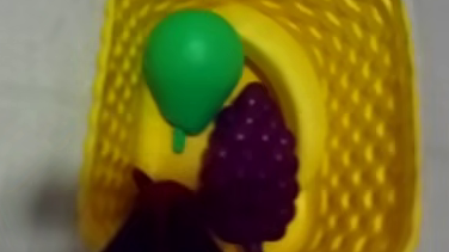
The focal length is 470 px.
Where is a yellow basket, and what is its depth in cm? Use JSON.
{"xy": [361, 40], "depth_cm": 29.4}
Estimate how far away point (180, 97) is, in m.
0.284
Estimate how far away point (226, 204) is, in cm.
28.3
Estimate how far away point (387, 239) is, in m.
0.235
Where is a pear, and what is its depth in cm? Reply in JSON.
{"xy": [192, 63], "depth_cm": 27.5}
